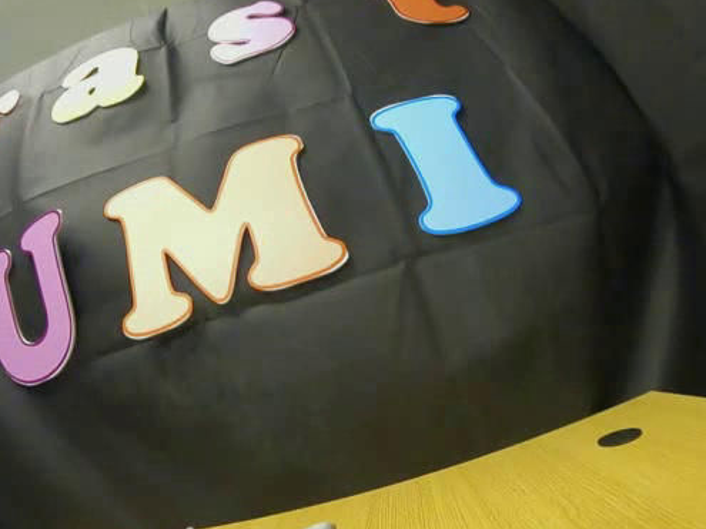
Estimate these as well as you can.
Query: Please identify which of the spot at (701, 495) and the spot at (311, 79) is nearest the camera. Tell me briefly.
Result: Should be the spot at (701, 495).
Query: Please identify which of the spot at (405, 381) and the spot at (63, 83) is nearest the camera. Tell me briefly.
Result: Should be the spot at (405, 381).
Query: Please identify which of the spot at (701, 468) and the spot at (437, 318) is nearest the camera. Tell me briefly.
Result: Should be the spot at (701, 468).
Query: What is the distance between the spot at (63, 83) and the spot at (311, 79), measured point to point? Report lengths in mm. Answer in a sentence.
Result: It comes to 665 mm.
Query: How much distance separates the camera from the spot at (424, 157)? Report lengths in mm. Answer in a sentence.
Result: The spot at (424, 157) sits about 762 mm away.
